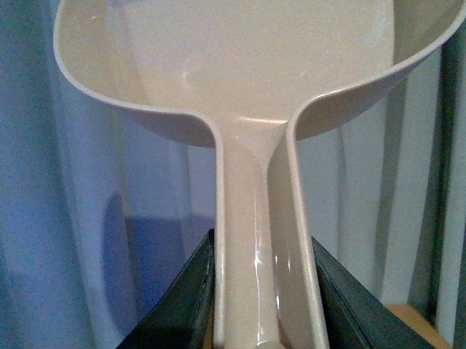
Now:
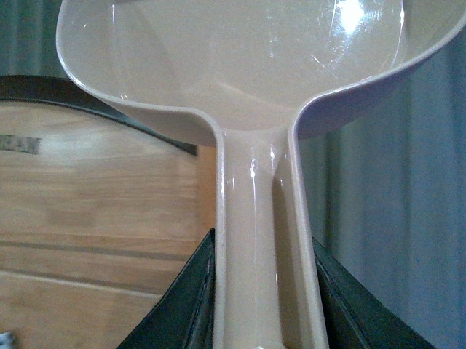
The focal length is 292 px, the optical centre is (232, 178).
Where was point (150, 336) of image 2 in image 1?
on the gripper
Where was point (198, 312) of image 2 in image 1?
on the gripper
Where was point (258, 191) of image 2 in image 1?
moved
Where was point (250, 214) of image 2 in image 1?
moved
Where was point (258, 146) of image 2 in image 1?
moved
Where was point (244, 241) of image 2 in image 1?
moved
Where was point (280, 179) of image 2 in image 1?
moved
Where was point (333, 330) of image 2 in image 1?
on the gripper
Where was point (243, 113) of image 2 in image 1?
moved
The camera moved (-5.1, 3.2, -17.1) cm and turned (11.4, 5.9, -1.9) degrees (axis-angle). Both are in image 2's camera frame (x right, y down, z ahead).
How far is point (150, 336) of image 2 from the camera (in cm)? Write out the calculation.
In image 1: it moves with the camera, so can't triangulate
Depth ≈ 6.0 cm
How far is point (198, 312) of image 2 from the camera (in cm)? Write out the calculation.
In image 1: it moves with the camera, so can't triangulate
Depth ≈ 6.6 cm
